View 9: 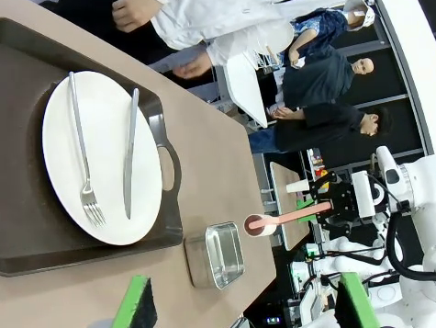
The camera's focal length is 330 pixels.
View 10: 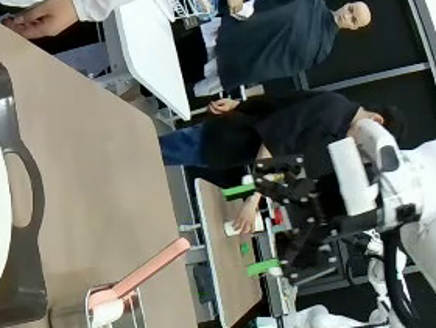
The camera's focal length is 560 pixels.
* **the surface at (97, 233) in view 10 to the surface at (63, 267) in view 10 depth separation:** 13.6 centimeters
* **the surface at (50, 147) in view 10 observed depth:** 72.2 centimeters
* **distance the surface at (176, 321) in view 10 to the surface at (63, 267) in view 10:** 46.0 centimeters
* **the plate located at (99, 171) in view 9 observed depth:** 44.8 centimeters
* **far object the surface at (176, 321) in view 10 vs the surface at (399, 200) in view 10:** The surface at (176, 321) in view 10
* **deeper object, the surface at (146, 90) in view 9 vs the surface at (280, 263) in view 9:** The surface at (280, 263) in view 9
